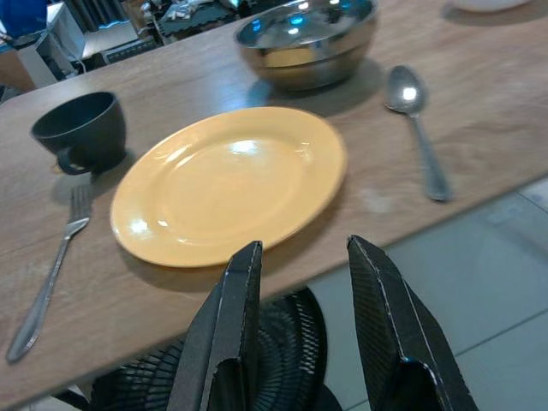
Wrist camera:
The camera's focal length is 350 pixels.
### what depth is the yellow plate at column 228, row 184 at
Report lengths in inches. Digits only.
12.3

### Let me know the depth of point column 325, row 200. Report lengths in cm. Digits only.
25.0

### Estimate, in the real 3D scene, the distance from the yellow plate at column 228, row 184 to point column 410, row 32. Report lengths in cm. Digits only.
34.4

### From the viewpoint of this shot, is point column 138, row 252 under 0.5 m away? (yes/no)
Yes

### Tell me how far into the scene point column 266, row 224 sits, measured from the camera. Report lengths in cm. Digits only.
25.5

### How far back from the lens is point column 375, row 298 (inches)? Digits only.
3.2

